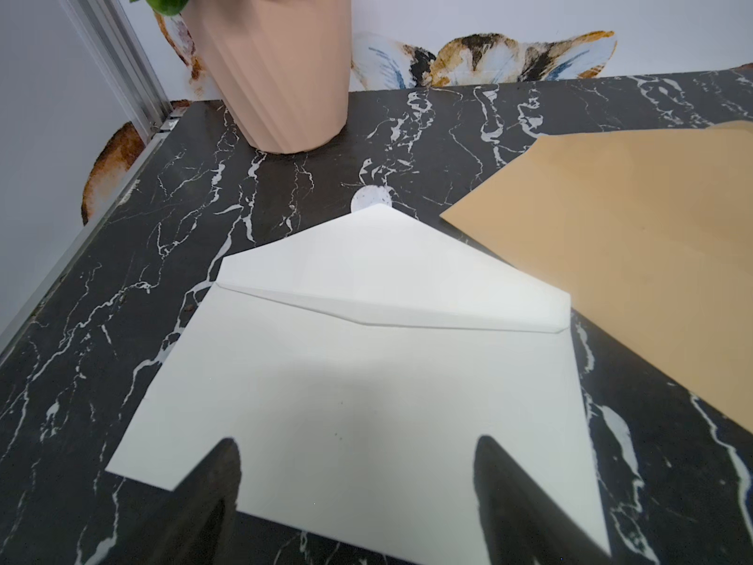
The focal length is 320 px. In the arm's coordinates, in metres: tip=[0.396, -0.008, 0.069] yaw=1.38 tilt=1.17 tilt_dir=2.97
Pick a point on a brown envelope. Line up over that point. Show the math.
Brown envelope: at (649, 234)
Where the gripper would land: (367, 486)
Offset right in the image ~ 0.186 m
Offset up in the image ~ 0.124 m
Image right, in the arm's axes = (cos(yaw), sin(yaw)) = (cos(1.38), sin(1.38)) = (0.190, 0.982)
Image up, in the arm's axes = (-sin(yaw), cos(yaw)) = (-0.982, 0.190)
Move = offset right * image right + offset up * image up = 0.186 * (0.190, 0.982) + 0.124 * (-0.982, 0.190) = (-0.086, 0.206) m
Goal = tip + move = (0.396, -0.008) + (-0.086, 0.206) = (0.310, 0.198) m
Length of the move = sqrt((-0.086)**2 + 0.206**2) = 0.223 m
Lined up before the move (within 0.02 m)? 0.223 >= 0.02, so no
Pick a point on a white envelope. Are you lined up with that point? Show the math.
White envelope: at (356, 372)
Where the gripper would land: (367, 486)
Offset right in the image ~ -0.004 m
Offset up in the image ~ 0.048 m
Image right, in the arm's axes = (cos(yaw), sin(yaw)) = (cos(1.38), sin(1.38)) = (0.190, 0.982)
Image up, in the arm's axes = (-sin(yaw), cos(yaw)) = (-0.982, 0.190)
Move = offset right * image right + offset up * image up = -0.004 * (0.190, 0.982) + 0.048 * (-0.982, 0.190) = (-0.048, 0.005) m
Goal = tip + move = (0.396, -0.008) + (-0.048, 0.005) = (0.348, -0.003) m
Length of the move = sqrt((-0.048)**2 + 0.005**2) = 0.048 m
Lined up (within 0.02 m)? 0.048 >= 0.02, so no
